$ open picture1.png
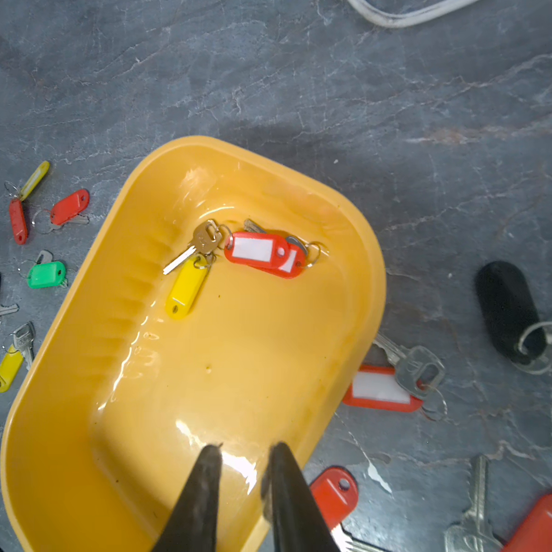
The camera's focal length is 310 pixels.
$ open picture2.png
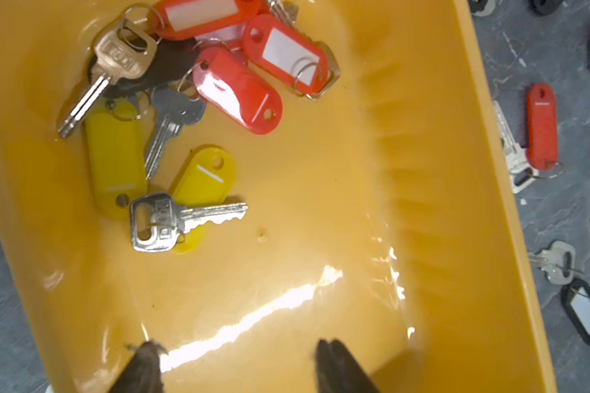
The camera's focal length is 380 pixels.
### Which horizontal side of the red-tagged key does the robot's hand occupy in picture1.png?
right

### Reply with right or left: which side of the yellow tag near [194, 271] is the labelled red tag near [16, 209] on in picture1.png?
left

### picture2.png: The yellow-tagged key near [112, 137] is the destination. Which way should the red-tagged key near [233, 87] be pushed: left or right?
left

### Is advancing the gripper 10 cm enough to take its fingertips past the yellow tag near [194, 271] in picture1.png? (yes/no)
no

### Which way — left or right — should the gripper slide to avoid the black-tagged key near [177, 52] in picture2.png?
right

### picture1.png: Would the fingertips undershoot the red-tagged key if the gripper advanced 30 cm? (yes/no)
no

